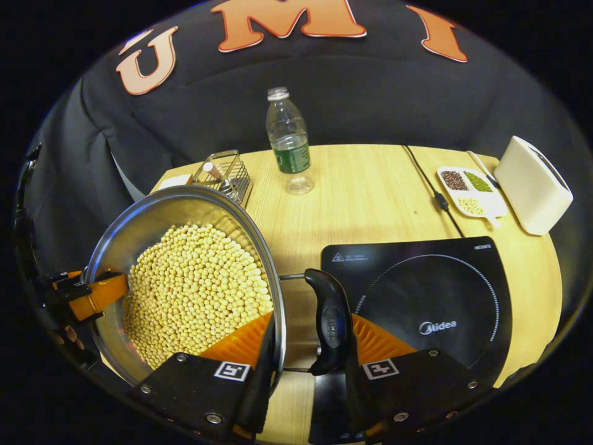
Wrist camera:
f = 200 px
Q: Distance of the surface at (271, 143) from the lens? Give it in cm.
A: 31.4
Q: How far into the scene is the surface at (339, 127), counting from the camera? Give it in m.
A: 0.525
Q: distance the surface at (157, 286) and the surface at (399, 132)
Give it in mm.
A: 705
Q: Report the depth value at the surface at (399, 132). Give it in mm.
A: 498
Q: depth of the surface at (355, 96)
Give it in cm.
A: 41.6
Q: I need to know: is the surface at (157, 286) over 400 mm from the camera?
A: Nope
